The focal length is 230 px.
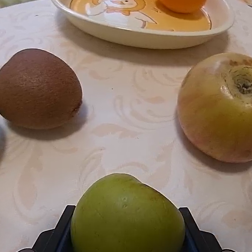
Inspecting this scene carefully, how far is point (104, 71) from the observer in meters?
0.184

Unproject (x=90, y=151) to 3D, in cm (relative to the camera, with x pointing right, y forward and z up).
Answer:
(-2.3, 14.5, -1.6)

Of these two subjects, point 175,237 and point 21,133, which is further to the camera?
point 21,133

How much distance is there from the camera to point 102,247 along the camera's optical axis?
2.94 inches

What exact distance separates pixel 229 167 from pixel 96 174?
92mm

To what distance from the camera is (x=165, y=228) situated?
7.9cm

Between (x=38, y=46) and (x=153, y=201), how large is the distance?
182 mm

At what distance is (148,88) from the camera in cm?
17.8

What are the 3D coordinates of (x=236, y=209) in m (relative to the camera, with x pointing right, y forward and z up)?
(0.073, 0.131, -0.053)

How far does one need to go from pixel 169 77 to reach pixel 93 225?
0.469ft

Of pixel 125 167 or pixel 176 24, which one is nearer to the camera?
pixel 125 167

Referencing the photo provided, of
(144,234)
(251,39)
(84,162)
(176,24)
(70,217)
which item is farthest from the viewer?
(251,39)

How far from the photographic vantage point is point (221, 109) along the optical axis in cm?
11.5

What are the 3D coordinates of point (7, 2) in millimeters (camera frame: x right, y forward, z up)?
(-345, 538, 376)

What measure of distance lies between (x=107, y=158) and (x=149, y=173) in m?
0.028

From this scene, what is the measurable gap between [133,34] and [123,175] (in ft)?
0.383

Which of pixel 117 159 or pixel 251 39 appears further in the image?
pixel 251 39

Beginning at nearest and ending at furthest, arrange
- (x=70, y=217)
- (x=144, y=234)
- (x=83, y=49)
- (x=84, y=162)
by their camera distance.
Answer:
(x=144, y=234)
(x=70, y=217)
(x=84, y=162)
(x=83, y=49)

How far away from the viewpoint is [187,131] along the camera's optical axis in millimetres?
139

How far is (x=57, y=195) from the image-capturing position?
0.417ft

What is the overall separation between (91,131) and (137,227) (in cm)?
8.8

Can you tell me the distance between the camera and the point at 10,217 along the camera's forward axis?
11.6 cm

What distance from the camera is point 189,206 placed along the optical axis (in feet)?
0.427
